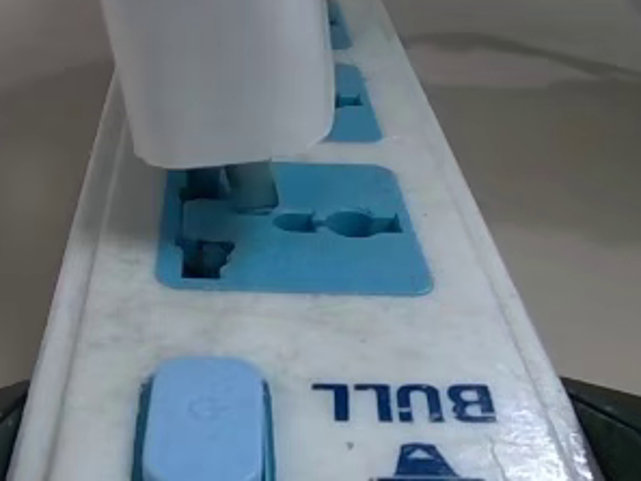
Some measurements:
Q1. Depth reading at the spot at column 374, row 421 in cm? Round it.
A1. 8 cm

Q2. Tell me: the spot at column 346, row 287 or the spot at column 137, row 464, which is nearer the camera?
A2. The spot at column 137, row 464

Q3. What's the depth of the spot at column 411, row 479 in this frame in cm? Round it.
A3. 8 cm

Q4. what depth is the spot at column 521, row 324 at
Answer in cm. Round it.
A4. 10 cm

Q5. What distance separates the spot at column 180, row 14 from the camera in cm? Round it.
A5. 8 cm

